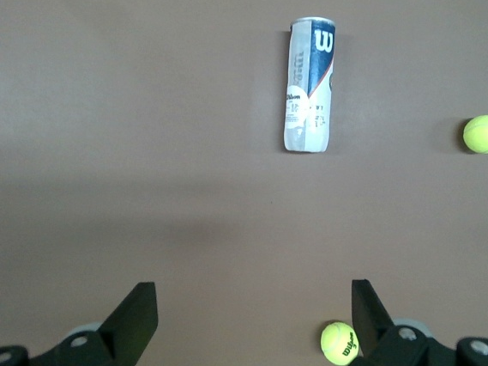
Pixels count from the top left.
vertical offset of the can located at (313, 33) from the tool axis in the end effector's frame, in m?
up: 0.221m
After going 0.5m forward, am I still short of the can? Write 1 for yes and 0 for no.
0
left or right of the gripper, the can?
right
